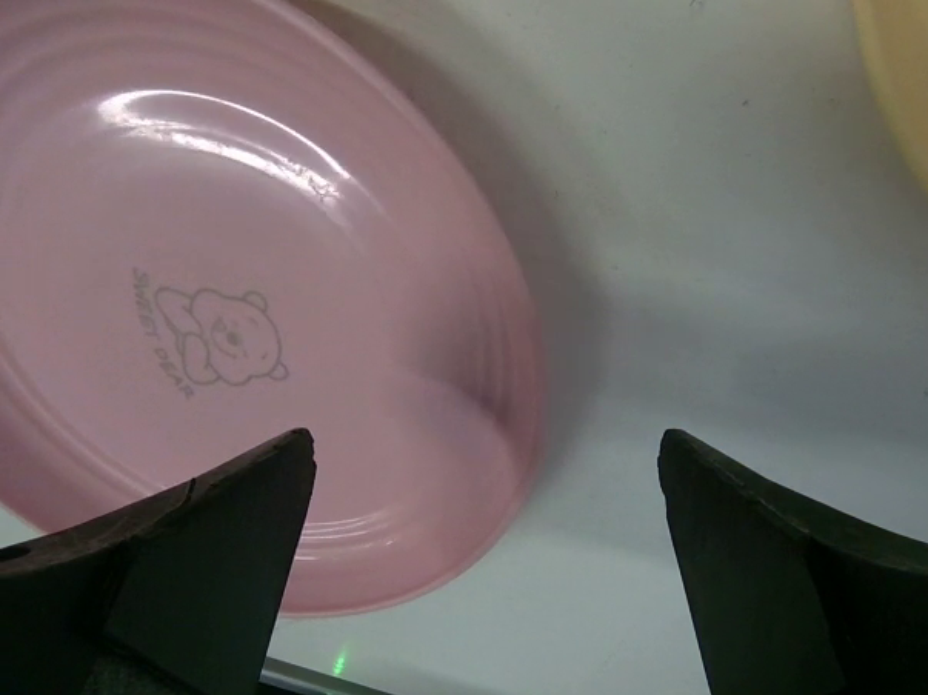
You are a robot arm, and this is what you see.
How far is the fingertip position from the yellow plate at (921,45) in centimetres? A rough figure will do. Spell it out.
twelve centimetres

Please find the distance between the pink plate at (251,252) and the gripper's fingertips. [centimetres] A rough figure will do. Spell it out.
eight centimetres

